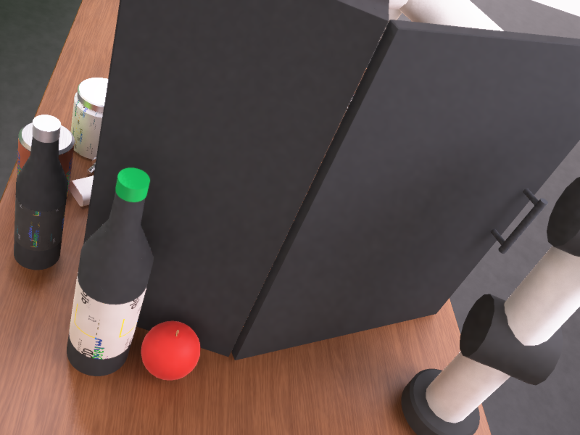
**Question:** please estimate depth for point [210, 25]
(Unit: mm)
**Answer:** Around 519 mm

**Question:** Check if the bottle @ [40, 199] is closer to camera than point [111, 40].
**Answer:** Yes

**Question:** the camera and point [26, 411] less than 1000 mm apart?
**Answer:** Yes

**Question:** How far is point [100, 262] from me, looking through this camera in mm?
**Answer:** Around 619 mm

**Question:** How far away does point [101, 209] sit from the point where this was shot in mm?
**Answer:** Around 682 mm

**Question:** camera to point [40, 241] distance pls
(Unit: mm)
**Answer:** Around 789 mm

